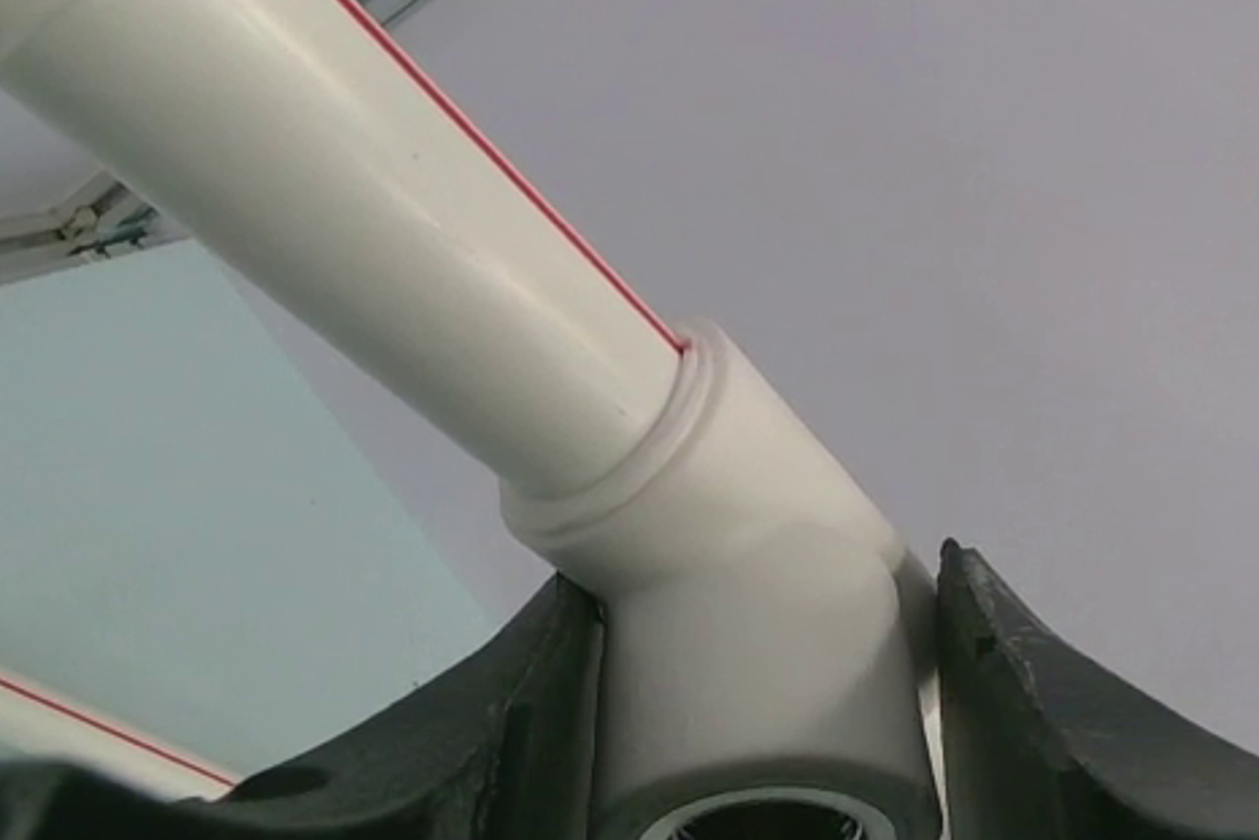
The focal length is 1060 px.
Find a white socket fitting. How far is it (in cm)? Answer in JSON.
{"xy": [765, 790], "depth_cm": 11.4}
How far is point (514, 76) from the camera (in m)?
0.605
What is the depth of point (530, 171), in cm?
62.1
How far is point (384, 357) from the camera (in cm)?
10.0
